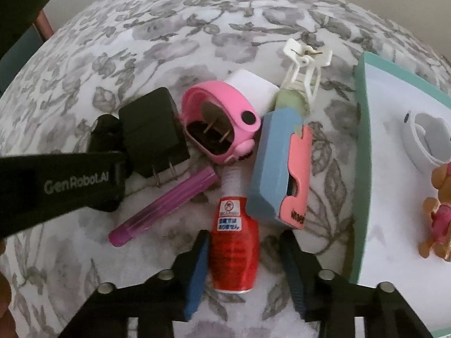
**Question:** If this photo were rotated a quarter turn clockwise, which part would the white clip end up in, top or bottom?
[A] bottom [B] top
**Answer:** A

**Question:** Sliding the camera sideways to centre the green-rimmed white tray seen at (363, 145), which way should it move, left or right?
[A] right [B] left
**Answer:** A

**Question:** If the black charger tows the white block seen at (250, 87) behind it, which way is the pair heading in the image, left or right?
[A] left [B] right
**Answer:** A

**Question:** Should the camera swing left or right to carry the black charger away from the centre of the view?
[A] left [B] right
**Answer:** B

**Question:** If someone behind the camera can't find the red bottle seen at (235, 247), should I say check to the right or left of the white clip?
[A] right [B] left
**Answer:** B

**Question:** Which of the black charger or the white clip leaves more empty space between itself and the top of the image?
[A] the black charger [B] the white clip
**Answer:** A

